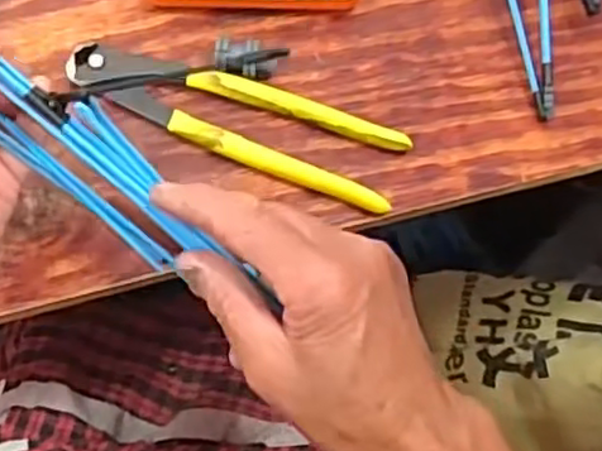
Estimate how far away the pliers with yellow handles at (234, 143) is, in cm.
47.9
